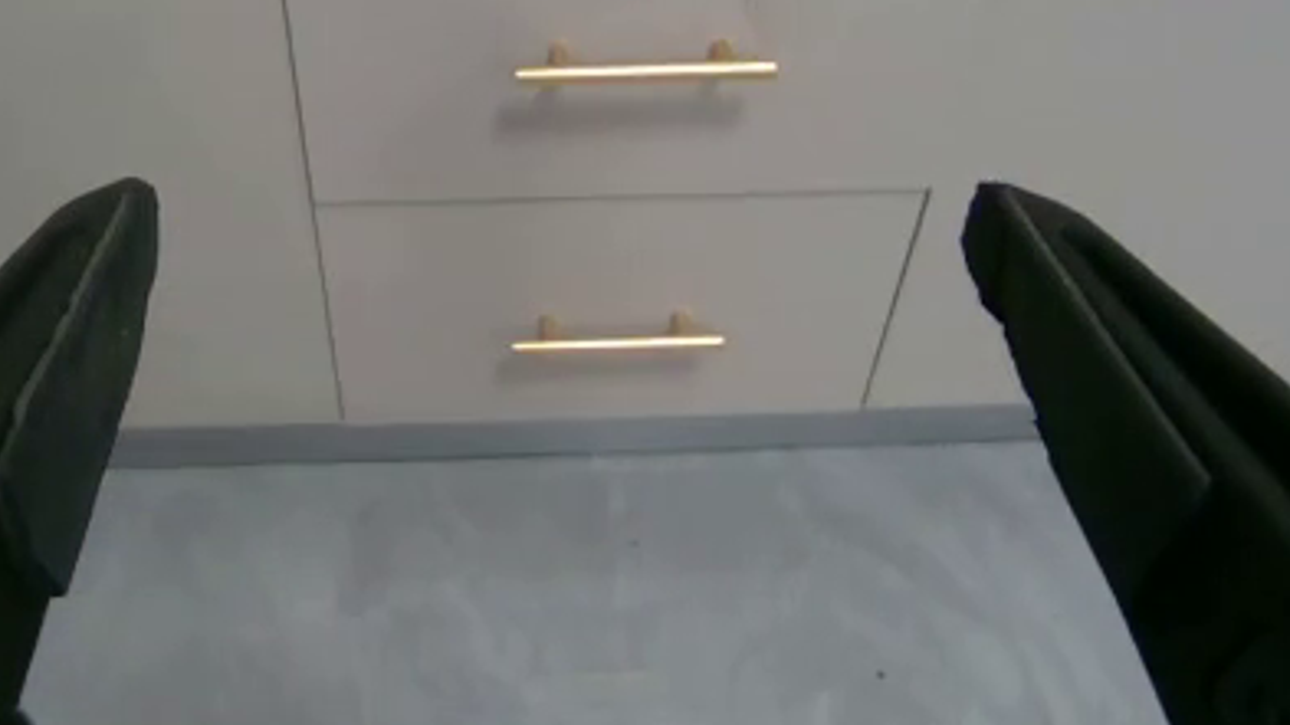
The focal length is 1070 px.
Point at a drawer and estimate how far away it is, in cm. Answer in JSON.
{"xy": [776, 267], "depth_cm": 80.8}
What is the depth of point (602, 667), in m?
0.80
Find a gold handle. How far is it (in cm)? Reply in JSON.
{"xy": [681, 339], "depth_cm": 84.1}
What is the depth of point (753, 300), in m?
0.83
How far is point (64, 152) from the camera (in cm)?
70.1
